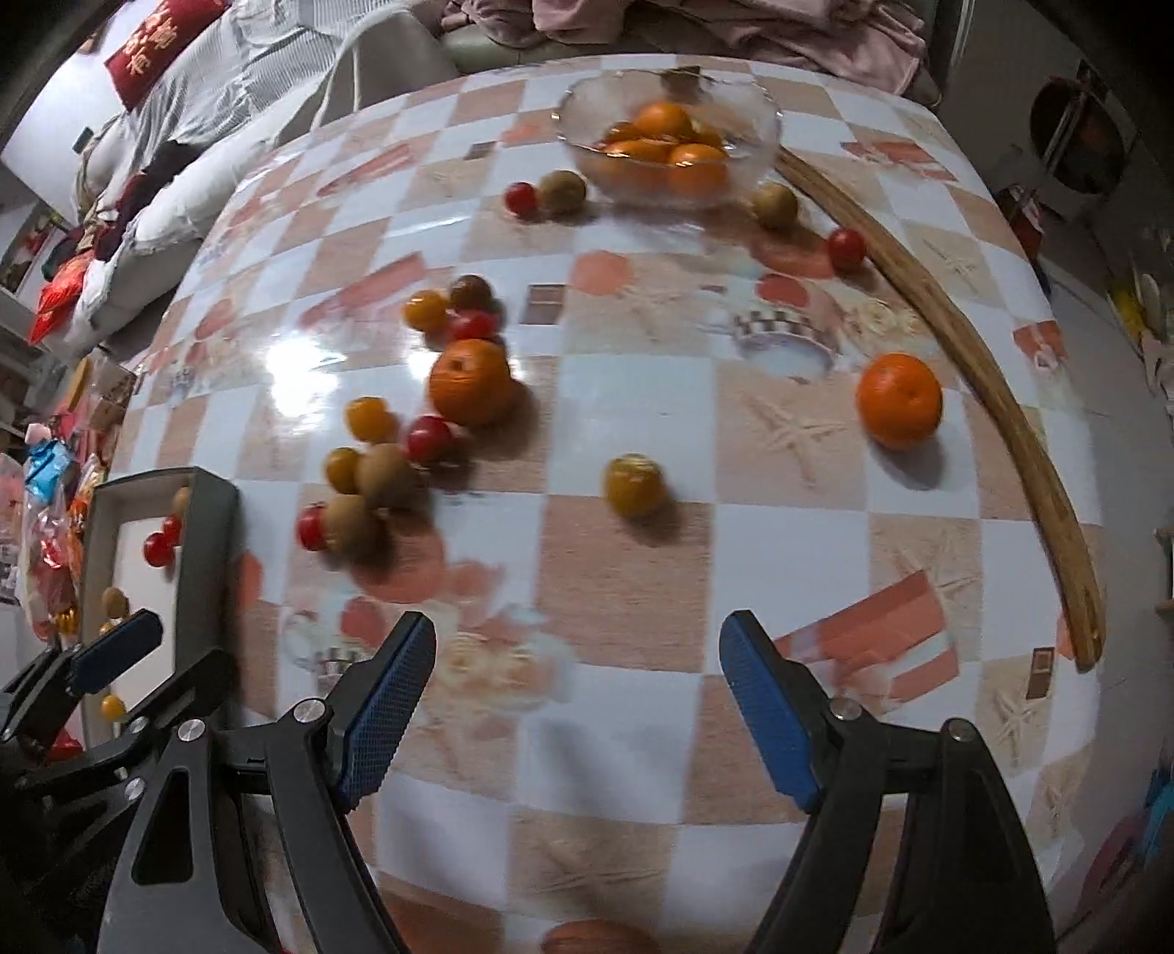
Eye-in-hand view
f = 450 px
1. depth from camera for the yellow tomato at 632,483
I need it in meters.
Around 0.15 meters.
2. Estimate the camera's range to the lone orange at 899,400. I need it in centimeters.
Around 13 centimeters.
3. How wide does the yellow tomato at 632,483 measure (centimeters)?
Around 2 centimeters.
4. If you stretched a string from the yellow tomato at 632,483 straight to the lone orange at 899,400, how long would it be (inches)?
Around 4 inches.
